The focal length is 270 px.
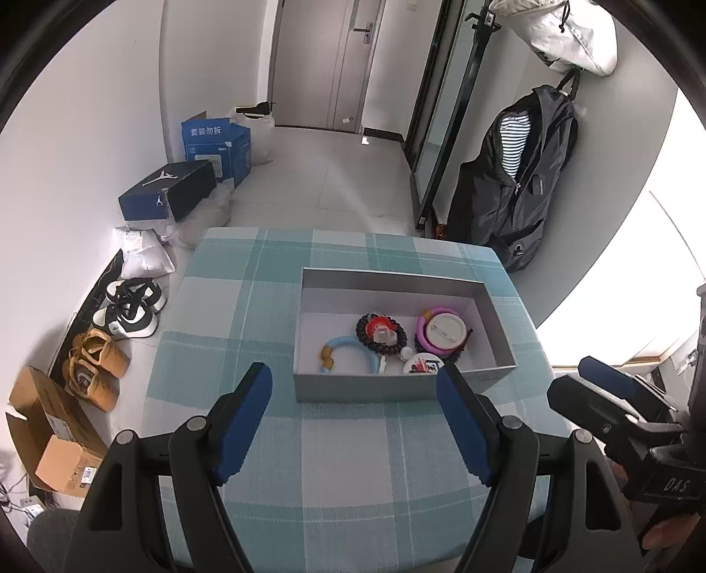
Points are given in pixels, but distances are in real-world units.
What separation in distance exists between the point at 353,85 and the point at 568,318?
7.567ft

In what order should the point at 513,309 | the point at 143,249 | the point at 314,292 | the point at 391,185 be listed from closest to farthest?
the point at 314,292 → the point at 513,309 → the point at 143,249 → the point at 391,185

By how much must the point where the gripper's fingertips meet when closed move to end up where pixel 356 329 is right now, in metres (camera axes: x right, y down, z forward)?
(0.004, -0.008, 0.121)

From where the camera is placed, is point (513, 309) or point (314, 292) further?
point (513, 309)

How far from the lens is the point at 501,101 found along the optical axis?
0.583m

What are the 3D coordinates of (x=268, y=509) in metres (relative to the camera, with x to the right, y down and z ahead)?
(-0.063, 0.157, 0.153)

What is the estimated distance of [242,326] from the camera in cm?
25.0

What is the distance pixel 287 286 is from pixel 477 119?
0.888 meters

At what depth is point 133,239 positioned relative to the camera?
2.332 feet

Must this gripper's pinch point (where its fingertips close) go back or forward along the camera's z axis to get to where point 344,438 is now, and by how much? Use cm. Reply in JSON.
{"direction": "forward", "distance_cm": 7.2}

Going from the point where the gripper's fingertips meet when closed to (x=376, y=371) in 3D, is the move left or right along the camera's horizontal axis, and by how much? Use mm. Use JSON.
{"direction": "right", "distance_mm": 21}

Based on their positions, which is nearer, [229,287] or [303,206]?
[229,287]

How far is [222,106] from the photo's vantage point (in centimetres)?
124.8

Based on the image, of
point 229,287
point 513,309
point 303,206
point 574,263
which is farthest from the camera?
point 303,206

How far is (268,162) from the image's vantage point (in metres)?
1.443

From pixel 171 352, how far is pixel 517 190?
590 mm

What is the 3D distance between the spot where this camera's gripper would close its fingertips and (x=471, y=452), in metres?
0.071

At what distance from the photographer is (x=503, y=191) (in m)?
0.435

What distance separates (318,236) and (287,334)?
0.153m

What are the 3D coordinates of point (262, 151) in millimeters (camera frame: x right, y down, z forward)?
(-515, -853, 1327)

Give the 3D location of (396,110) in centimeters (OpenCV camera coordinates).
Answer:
(37.8, -163.3, 190.5)

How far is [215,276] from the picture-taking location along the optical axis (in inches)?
11.09

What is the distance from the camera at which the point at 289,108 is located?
1.913m

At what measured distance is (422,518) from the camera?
16.3 cm

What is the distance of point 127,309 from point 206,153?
0.845 m

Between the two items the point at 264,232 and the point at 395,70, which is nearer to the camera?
the point at 264,232

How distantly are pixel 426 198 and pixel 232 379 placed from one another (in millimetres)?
1031
